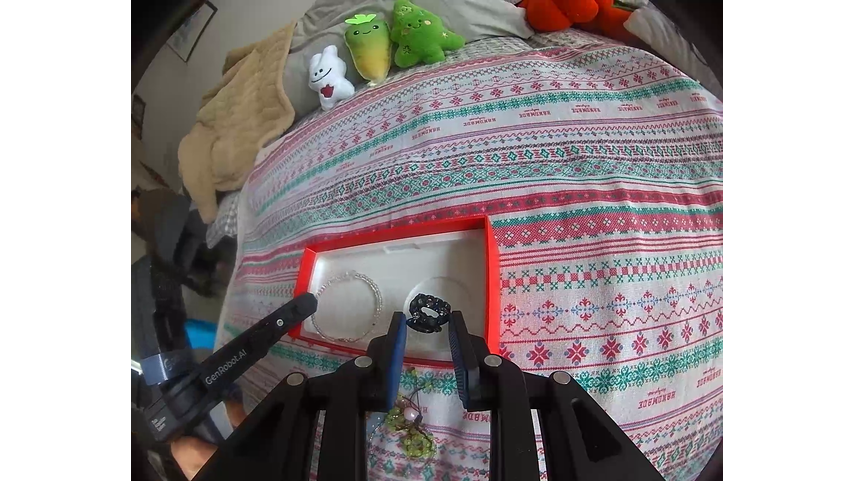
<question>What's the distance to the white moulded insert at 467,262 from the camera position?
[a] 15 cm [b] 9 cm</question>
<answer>[a] 15 cm</answer>
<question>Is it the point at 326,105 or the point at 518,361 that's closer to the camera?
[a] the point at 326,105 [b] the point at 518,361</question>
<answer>[b] the point at 518,361</answer>
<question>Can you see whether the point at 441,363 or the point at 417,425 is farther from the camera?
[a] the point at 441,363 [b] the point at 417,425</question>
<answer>[b] the point at 417,425</answer>
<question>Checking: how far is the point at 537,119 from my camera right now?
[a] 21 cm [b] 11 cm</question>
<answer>[a] 21 cm</answer>
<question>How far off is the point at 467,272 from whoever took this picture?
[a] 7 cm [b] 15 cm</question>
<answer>[b] 15 cm</answer>
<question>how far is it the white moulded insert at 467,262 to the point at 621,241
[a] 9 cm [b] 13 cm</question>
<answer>[b] 13 cm</answer>
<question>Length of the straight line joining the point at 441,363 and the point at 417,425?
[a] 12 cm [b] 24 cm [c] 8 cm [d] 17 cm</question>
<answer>[c] 8 cm</answer>
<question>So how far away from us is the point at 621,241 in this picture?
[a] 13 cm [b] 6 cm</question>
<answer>[a] 13 cm</answer>
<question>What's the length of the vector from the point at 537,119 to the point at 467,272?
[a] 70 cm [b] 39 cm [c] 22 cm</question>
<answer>[c] 22 cm</answer>
